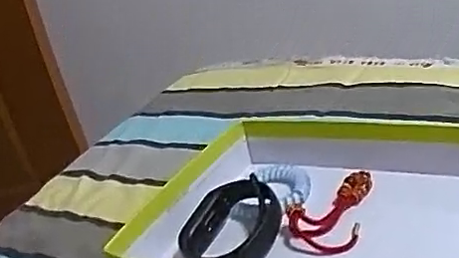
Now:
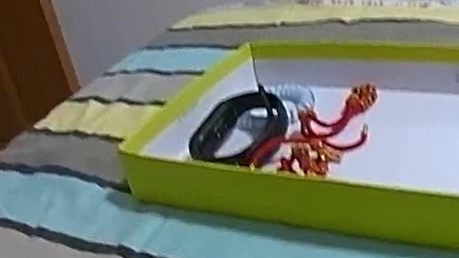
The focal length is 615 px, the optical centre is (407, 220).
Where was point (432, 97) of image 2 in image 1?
[435, 179]
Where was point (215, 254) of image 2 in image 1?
out of view
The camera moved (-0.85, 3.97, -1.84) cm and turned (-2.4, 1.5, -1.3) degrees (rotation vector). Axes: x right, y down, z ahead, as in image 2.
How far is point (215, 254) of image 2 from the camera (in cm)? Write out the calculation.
In image 1: out of view, so can't triangulate
Depth ≈ 29.1 cm
